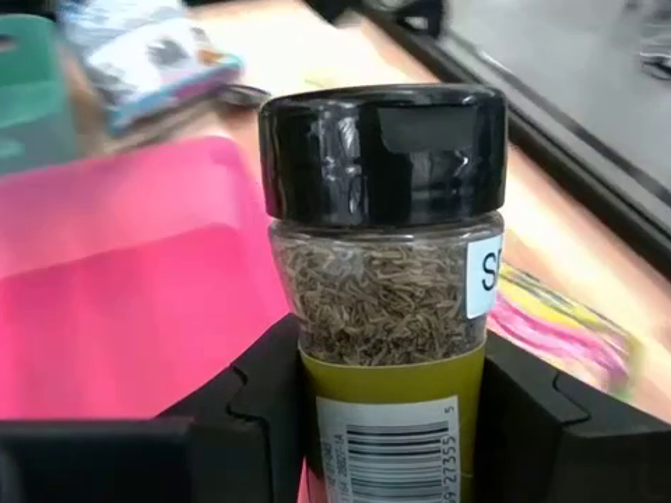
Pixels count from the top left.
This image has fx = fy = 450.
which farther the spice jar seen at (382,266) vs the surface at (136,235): The surface at (136,235).
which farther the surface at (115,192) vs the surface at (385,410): The surface at (115,192).
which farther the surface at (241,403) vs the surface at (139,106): The surface at (139,106).
